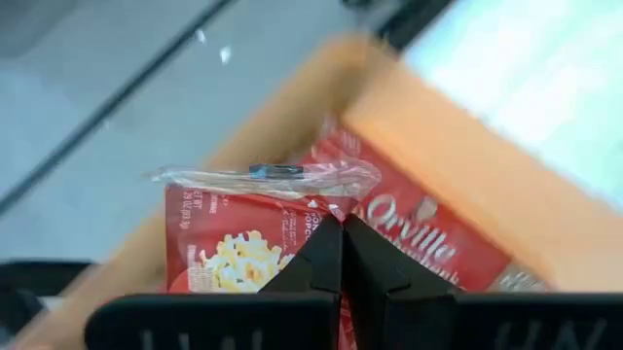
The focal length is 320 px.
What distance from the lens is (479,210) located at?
0.594 ft

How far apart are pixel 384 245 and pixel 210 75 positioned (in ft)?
4.633

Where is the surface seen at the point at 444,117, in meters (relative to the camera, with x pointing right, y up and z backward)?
(0.068, 0.032, -0.163)

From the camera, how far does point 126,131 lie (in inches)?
52.41

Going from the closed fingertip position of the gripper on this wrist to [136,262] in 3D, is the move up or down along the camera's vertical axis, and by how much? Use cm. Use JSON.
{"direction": "down", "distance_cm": 2.5}

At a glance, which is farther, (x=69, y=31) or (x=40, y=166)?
(x=69, y=31)

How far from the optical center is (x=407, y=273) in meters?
0.065

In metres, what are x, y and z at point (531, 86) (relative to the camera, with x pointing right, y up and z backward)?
(0.144, 0.061, -0.207)

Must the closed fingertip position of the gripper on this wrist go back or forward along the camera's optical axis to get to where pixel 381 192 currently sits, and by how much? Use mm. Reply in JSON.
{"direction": "forward", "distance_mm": 85}

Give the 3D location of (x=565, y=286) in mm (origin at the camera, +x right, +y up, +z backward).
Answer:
(130, -56, -162)

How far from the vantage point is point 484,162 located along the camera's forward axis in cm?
16.5

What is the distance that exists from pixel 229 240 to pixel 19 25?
230.7 centimetres

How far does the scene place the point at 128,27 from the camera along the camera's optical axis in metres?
1.511

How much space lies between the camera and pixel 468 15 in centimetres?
23.0

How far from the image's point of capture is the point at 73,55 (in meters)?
1.522

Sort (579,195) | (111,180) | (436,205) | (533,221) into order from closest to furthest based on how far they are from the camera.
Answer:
(579,195) < (533,221) < (436,205) < (111,180)

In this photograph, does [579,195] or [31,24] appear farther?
[31,24]

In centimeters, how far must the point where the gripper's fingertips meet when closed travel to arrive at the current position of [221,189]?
5.2

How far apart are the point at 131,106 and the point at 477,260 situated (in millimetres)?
1528

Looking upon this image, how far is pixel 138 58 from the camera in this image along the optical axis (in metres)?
1.439

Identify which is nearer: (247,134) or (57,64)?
(247,134)

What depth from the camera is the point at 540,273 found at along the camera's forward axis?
16.8cm

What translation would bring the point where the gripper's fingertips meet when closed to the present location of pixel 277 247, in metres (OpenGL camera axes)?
(-0.024, -0.007, -0.008)

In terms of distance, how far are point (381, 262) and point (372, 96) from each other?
5.31 inches

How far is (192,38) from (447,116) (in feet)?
4.989

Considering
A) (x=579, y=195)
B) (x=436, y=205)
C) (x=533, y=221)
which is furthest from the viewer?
(x=436, y=205)

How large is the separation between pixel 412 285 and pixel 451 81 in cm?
19.7
